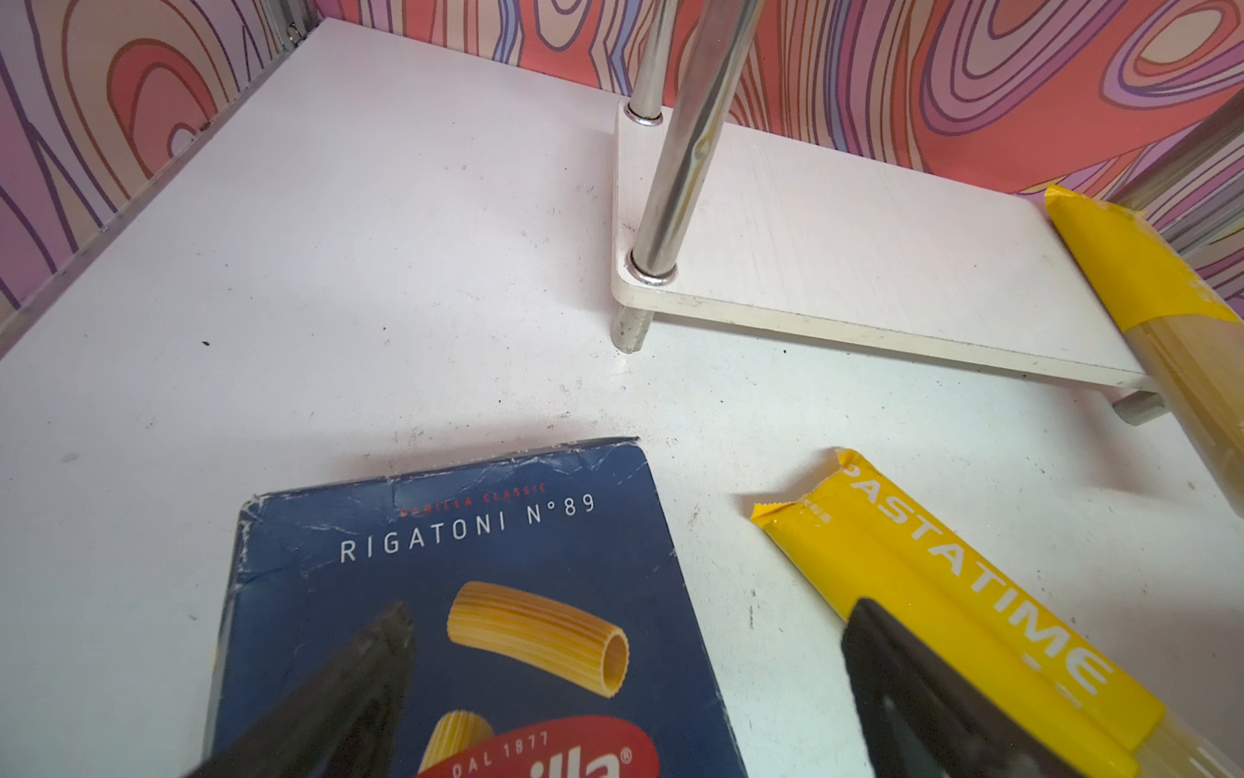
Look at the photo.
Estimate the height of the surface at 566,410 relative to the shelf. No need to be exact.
about 0 cm
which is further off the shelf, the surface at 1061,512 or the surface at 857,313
the surface at 857,313
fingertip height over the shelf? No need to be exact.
about 13 cm
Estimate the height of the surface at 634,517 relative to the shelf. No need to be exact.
about 6 cm
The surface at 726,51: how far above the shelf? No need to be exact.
about 17 cm
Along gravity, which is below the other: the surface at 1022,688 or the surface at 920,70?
the surface at 1022,688
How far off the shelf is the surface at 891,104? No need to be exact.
about 5 cm
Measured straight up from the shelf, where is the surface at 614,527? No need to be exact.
about 6 cm
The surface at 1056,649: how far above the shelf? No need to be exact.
about 6 cm
